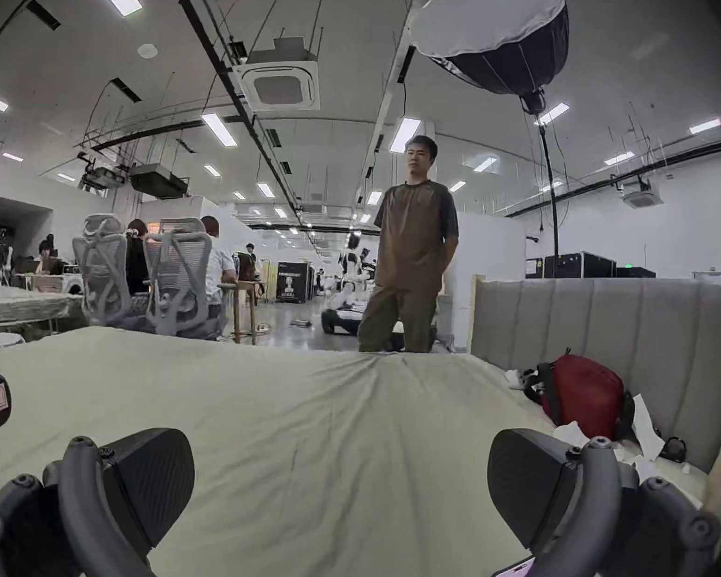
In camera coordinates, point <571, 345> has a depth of 59.4 cm.
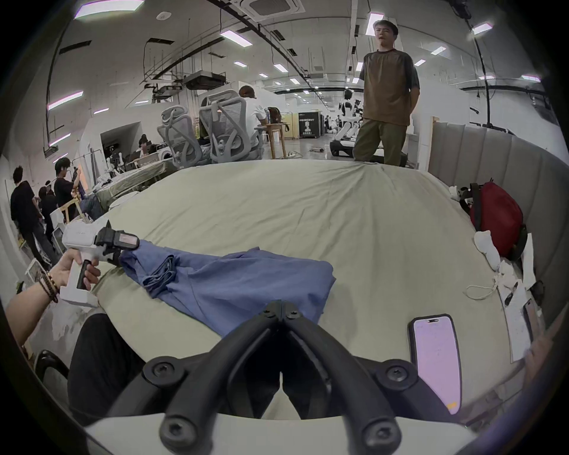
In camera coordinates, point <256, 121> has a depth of 153.1 cm.
